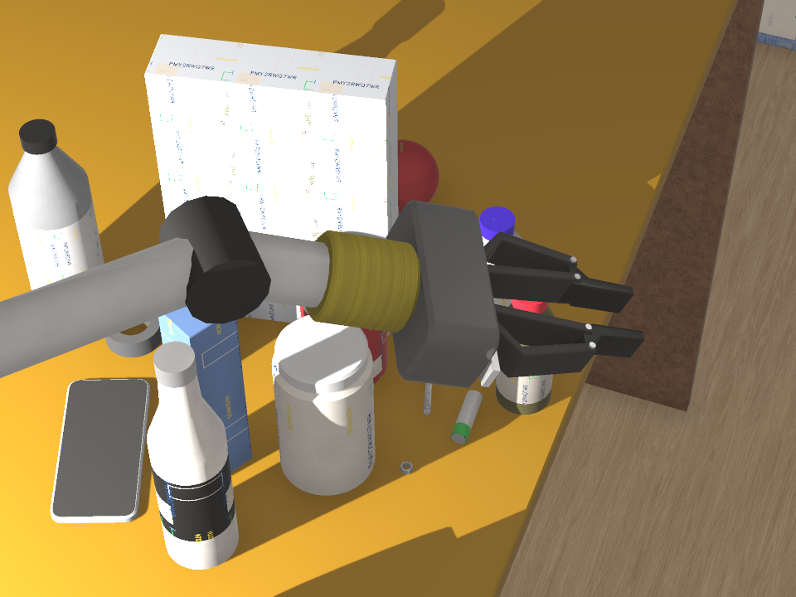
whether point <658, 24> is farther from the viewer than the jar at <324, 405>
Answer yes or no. Yes.
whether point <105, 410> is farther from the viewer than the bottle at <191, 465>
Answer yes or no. Yes.
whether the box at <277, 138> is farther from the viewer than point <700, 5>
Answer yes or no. No.
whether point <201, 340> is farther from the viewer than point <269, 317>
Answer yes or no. No.
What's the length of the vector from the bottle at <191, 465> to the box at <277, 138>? The 3D distance between the bottle at <191, 465> and the box at <277, 138> comes to 0.28 m.
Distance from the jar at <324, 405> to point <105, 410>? The distance from point <105, 410> to the jar at <324, 405> is 0.25 m.
